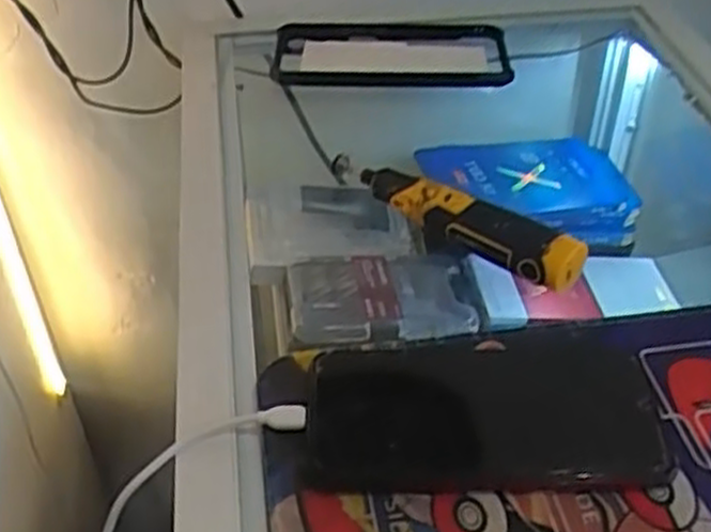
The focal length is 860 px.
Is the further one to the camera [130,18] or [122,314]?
[122,314]

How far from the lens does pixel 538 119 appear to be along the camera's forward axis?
0.800m

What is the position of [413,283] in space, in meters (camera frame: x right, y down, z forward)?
(0.046, 0.014, 0.687)

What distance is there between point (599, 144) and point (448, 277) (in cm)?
21.9

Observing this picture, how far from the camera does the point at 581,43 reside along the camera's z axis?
0.739 meters

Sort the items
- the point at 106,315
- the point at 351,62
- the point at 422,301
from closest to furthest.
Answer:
1. the point at 351,62
2. the point at 422,301
3. the point at 106,315

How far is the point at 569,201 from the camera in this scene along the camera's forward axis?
2.450 ft

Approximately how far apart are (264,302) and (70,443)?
12.38 inches

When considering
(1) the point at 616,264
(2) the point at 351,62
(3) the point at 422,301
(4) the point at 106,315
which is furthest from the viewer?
(4) the point at 106,315

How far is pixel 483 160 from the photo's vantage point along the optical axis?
0.742m

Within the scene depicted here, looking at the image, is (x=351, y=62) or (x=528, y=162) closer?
(x=351, y=62)

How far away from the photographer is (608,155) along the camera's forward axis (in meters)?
0.798

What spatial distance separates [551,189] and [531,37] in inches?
5.11

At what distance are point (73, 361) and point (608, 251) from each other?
56.5cm

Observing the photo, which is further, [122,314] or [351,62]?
[122,314]

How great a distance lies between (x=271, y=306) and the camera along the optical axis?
0.740 m

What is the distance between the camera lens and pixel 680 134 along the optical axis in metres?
0.765

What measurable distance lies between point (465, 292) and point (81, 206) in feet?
1.177

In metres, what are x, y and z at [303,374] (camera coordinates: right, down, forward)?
(-0.025, 0.051, 0.401)

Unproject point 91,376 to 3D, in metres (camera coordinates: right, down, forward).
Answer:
(-0.288, 0.121, 0.934)

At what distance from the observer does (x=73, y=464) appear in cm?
90.5

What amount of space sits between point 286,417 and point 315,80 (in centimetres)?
29.4

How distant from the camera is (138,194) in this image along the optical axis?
0.770 m
